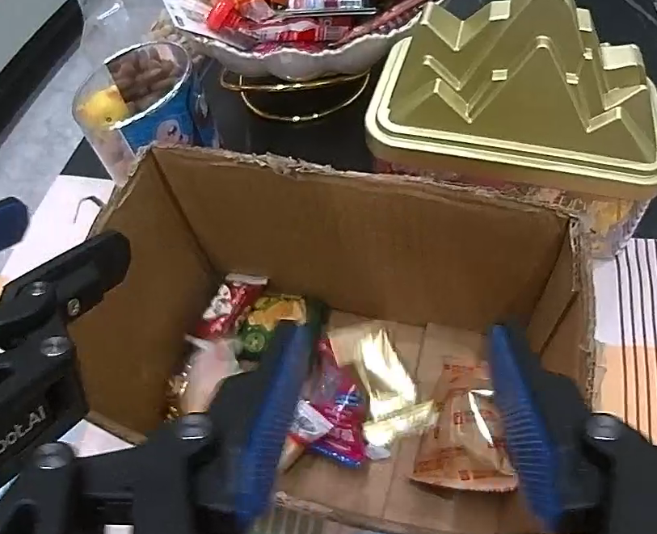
Query: The spot at (61, 389) further away than the spot at (184, 117)? Return a boolean.
Result: false
Query: The spot at (612, 344) further away than the spot at (233, 466)? Return a boolean.
Result: true
Query: The spot at (505, 120) further away than the spot at (195, 443)? Return a boolean.
Result: true
